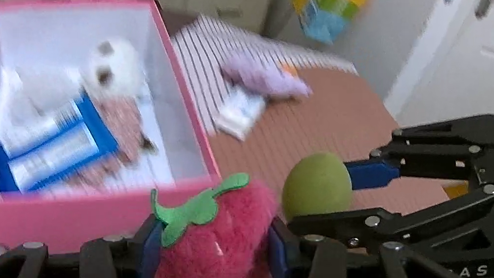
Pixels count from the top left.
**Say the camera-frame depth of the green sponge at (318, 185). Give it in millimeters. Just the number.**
190

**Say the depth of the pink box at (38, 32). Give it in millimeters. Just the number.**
418

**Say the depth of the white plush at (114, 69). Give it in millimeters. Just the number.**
404

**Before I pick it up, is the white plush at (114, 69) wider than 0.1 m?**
no

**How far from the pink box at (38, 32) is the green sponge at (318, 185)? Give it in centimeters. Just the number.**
39.3

